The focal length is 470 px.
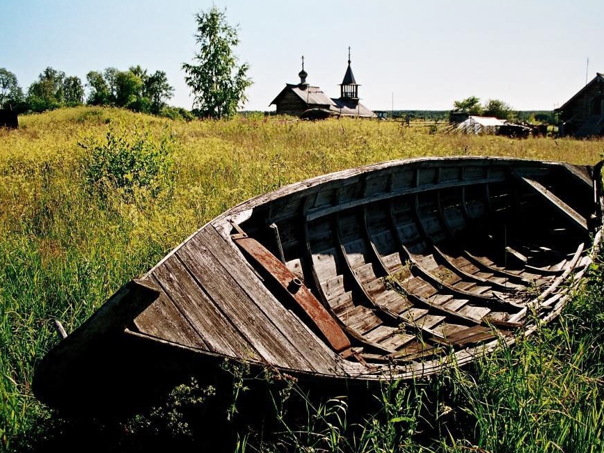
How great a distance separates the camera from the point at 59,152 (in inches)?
312

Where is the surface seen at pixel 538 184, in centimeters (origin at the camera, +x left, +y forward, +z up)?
(-321, 641, 58)

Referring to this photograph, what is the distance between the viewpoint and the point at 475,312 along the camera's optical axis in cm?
425

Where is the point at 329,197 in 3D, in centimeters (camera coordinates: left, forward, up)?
(-26, 443, 27)

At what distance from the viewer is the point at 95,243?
173 inches

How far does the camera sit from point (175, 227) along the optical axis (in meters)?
4.33

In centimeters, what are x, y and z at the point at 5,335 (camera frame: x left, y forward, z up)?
(193, 305, -71)

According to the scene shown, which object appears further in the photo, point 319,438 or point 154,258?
point 154,258

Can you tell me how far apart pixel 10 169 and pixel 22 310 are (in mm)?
4124

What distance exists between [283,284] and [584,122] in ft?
103

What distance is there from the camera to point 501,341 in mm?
2831

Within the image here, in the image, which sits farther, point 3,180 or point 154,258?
point 3,180

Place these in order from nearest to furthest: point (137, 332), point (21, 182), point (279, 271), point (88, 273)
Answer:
point (137, 332) → point (279, 271) → point (88, 273) → point (21, 182)

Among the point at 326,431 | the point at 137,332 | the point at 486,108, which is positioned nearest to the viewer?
the point at 137,332

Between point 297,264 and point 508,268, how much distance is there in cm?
283

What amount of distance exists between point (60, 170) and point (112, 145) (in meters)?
1.25

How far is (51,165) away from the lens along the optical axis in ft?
23.1

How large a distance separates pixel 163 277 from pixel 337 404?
45.5 inches

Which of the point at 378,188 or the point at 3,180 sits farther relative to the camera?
the point at 3,180

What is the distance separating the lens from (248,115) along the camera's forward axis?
23.5 meters

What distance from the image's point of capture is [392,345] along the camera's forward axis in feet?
11.7

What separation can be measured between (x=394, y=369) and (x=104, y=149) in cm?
515

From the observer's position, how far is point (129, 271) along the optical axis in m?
3.94
